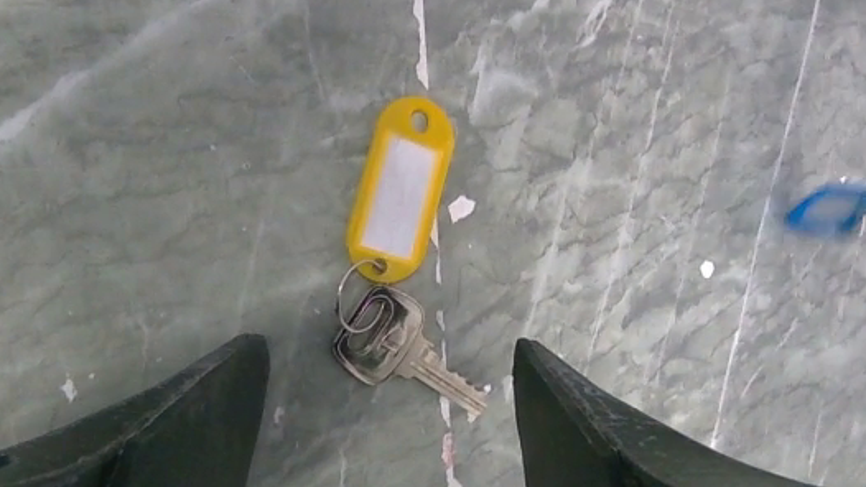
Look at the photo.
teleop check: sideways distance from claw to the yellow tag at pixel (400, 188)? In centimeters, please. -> left: 0.5cm
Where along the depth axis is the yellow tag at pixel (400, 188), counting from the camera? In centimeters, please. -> ~16.5cm
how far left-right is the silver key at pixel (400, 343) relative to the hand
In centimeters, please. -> left: 0.5cm
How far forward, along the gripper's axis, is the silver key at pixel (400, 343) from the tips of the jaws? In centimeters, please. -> ~1.6cm
